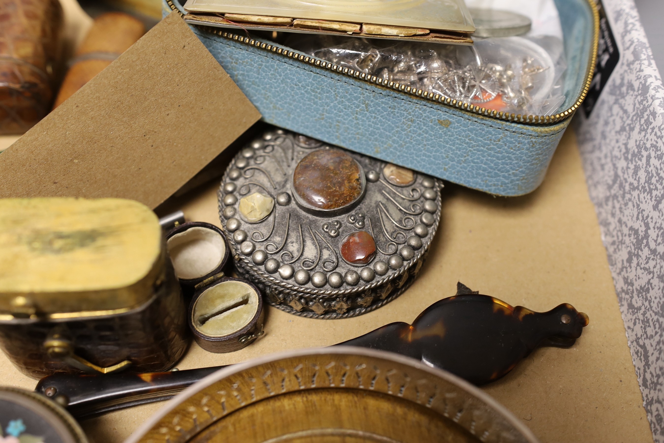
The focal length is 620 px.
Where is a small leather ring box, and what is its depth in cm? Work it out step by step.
Location: (226, 314)
Edges: (204, 349), (246, 280)
Span in the image = sqrt((246 - 204)**2 + (349 - 280)**2) = 81 px
True span ~ 3.1 cm
Distance from the camera = focal length * true span / span in the image = 620 * 3.1 / 81 = 23.7 cm
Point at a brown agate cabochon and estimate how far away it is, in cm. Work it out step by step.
Location: (328, 179)
Edges: (293, 179), (361, 181)
Span in the image = sqrt((361 - 293)**2 + (181 - 179)**2) = 68 px
True span ~ 2.8 cm
Distance from the camera = focal length * true span / span in the image = 620 * 2.8 / 68 = 25.5 cm
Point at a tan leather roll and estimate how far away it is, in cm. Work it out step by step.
Location: (99, 50)
Edges: (53, 107), (131, 16)
Span in the image = sqrt((131 - 53)**2 + (107 - 16)**2) = 120 px
True span ~ 6.0 cm
Distance from the camera = focal length * true span / span in the image = 620 * 6.0 / 120 = 31.0 cm
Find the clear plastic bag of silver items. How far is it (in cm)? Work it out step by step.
Location: (457, 68)
Edges: (285, 42), (562, 82)
Span in the image = sqrt((562 - 285)**2 + (82 - 42)**2) = 280 px
True span ~ 11.9 cm
Distance from the camera = focal length * true span / span in the image = 620 * 11.9 / 280 = 26.4 cm
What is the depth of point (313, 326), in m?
0.252
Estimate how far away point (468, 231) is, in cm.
28.1
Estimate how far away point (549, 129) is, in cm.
24.1
